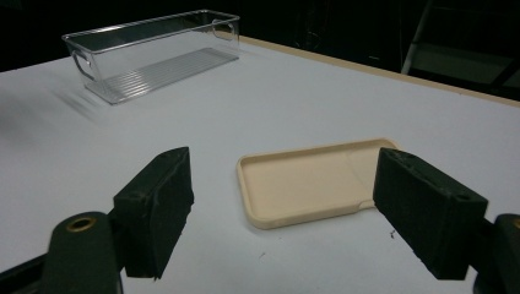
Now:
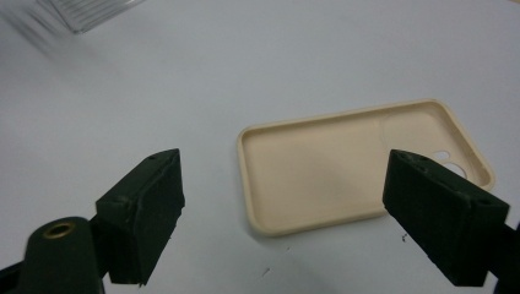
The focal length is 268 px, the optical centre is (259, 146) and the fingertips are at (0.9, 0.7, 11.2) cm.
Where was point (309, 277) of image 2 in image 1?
[300, 258]
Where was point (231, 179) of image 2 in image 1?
[232, 192]
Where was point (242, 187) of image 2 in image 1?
[241, 196]
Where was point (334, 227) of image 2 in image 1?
[318, 222]
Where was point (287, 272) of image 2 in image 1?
[280, 255]
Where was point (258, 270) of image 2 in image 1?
[255, 254]
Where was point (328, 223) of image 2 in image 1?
[312, 218]
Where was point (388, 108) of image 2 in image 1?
[350, 144]
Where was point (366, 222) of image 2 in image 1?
[344, 219]
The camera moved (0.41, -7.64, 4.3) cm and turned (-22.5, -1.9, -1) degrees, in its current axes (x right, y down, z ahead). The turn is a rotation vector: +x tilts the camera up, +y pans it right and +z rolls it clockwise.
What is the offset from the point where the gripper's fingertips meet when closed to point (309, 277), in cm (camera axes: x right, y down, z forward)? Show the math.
Match in image 1: (300, 258)
Lens distortion: small
With the camera's turn undone = (300, 258) rotated by (22.5, 1.9, 1) degrees = (305, 148)
Shift in y = 148 - 277 = -129 px
Pixels from centre = 148 - 146 = 2 px
Depth = (focal length · move down - pixels from centre · move ahead) / shift = (268 · (-7.64) - 2 · 4.3) / (-129) = (-2047.52 - 8.6) / (-129) = -2056.12 / (-129) = 15.9 cm
Right of the camera = (x - centre x) · depth / focal length = (309 - 259) · 15.9 / 268 = 3.0 cm
Down from the camera = (y - centre y) · depth / focal length = (277 - 146) · 15.9 / 268 = 7.8 cm
Offset = (right, down, depth) - fingertips = (3.0, 7.8, 15.9) - (0.9, 0.7, 11.2) = (2.1, 7.1, 4.7) cm
Between the fingers? no
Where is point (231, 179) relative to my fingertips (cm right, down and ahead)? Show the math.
Match in image 1: (232, 192)
Lens distortion: small
With the camera's turn undone = (232, 192) rotated by (22.5, 1.9, 1) degrees = (241, 85)
Shift in y = 85 - 179 = -94 px
Pixels from centre = 85 - 146 = -61 px
Depth = (focal length · move down - pixels from centre · move ahead) / shift = (268 · (-7.64) - (-61) · 4.3) / (-94) = (-2047.52 - (-262.3)) / (-94) = -1785.22 / (-94) = 19.0 cm
Right of the camera = (x - centre x) · depth / focal length = (231 - 259) · 19.0 / 268 = -2.0 cm
Down from the camera = (y - centre y) · depth / focal length = (179 - 146) · 19.0 / 268 = 2.3 cm
Offset = (right, down, depth) - fingertips = (-2.0, 2.3, 19.0) - (0.9, 0.7, 11.2) = (-2.9, 1.6, 7.8) cm
Between the fingers? no
